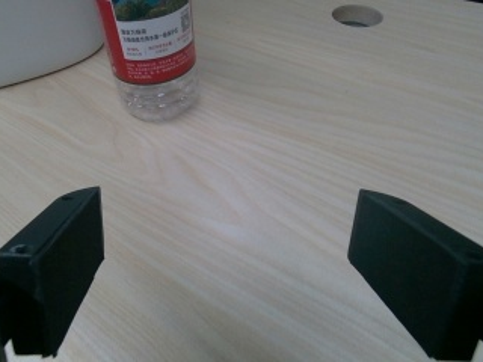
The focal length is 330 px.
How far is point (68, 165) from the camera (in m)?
0.232
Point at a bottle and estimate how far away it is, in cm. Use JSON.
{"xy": [147, 24], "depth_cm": 19.2}
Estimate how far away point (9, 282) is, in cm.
6.4
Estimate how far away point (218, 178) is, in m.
0.215
